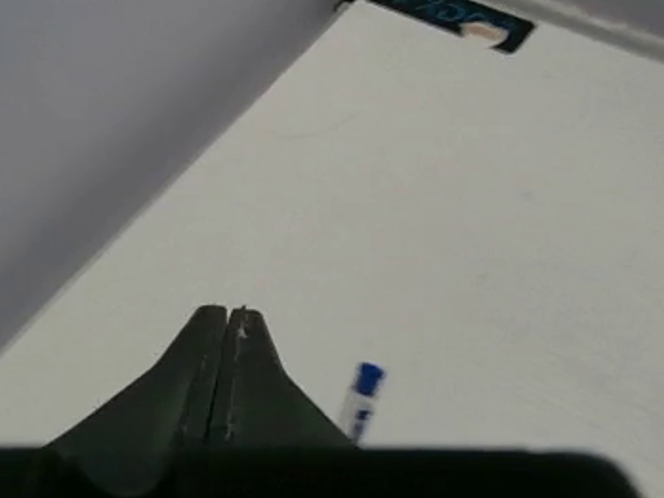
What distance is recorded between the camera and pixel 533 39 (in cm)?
48.3

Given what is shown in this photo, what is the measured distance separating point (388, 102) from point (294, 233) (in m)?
0.11

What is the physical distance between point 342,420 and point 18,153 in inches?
8.40

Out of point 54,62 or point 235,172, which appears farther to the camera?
point 235,172

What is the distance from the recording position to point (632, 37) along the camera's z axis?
488mm

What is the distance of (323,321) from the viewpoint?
38.0 centimetres

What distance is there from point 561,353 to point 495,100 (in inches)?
6.54

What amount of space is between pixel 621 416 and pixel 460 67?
23.1 cm

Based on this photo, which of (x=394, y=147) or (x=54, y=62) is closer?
(x=54, y=62)

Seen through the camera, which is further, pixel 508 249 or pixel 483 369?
pixel 508 249

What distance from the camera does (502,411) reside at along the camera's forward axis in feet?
1.15

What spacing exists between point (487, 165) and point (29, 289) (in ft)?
0.88

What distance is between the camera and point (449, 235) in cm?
40.4

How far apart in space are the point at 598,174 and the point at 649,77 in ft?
0.27

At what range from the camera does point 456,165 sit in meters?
0.43

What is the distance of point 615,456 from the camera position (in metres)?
0.34

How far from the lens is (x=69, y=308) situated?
0.40 meters

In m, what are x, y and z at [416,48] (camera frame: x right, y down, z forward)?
(0.054, -0.128, 0.485)

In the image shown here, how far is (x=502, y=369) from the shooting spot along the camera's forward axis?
1.185ft

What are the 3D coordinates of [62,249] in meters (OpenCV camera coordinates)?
(-0.157, 0.000, 0.422)

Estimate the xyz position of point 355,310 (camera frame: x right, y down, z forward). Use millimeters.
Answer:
(11, 31, 383)

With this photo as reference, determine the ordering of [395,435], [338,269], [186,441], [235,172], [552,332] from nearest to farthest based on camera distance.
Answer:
[186,441], [395,435], [552,332], [338,269], [235,172]

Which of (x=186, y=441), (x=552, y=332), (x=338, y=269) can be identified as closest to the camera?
(x=186, y=441)
